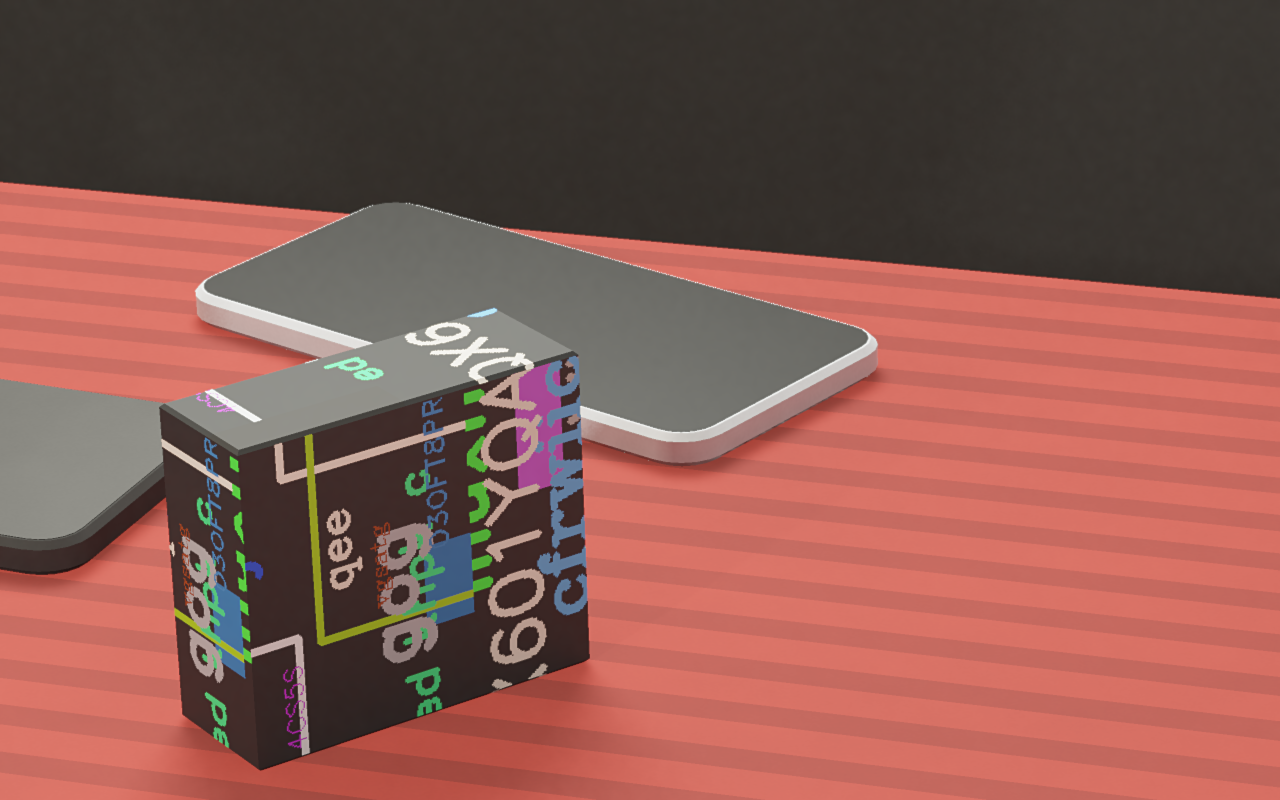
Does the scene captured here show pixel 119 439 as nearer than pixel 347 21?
Yes

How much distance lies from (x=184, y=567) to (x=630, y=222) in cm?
64.4

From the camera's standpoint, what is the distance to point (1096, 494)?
105.6 cm

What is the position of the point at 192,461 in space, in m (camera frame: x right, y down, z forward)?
(-0.086, 0.012, 0.938)

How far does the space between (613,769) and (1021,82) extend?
0.615 m

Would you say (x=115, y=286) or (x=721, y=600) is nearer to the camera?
(x=721, y=600)

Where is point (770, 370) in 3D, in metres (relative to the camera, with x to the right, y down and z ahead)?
(0.030, -0.007, 1.103)

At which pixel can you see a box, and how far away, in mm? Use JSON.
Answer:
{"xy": [376, 535], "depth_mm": 946}

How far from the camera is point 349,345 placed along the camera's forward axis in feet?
3.699

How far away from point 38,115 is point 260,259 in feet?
1.575

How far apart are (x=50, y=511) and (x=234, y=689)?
0.112m

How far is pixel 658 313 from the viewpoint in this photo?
113.6cm

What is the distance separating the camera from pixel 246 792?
3.088 ft

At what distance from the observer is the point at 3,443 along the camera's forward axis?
3.537ft

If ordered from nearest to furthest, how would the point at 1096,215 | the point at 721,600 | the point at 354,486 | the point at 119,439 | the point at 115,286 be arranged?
the point at 354,486, the point at 721,600, the point at 119,439, the point at 115,286, the point at 1096,215

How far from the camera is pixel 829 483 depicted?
106.5 centimetres

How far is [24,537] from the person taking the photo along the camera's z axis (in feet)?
3.387

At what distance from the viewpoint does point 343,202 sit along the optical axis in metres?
1.614
